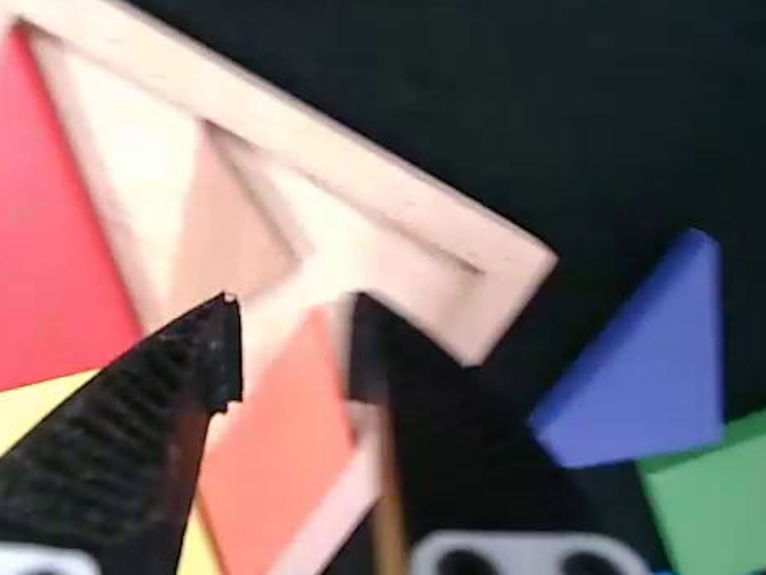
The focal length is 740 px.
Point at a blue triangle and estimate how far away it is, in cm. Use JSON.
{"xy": [639, 396], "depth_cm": 15.6}
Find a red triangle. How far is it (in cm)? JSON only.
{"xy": [10, 299], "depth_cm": 15.1}
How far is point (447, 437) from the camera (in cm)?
9.6
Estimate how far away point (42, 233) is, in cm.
14.7
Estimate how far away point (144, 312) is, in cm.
15.7
